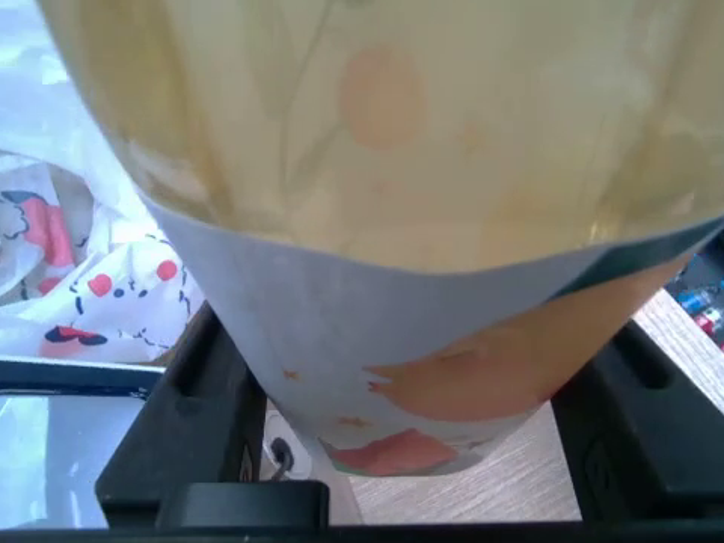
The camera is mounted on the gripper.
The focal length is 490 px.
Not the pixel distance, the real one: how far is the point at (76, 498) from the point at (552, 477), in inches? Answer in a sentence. The distance from the point at (76, 498) to the point at (552, 477) is 11.6 inches.
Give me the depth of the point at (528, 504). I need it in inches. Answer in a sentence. The point at (528, 504) lies at roughly 13.3 inches from the camera.
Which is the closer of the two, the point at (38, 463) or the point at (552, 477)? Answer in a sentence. Between the point at (38, 463) and the point at (552, 477), the one that comes first in depth is the point at (38, 463).
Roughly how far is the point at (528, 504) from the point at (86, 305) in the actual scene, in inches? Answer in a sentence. A straight line from the point at (528, 504) to the point at (86, 305) would be 11.9 inches long.
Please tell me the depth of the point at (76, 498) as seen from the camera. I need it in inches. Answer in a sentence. Seen from the camera, the point at (76, 498) lies at a depth of 5.8 inches.
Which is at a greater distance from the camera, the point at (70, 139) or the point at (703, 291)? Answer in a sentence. From the camera's viewpoint, the farther of the point at (70, 139) and the point at (703, 291) is the point at (703, 291).
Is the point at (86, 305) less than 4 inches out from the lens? nope
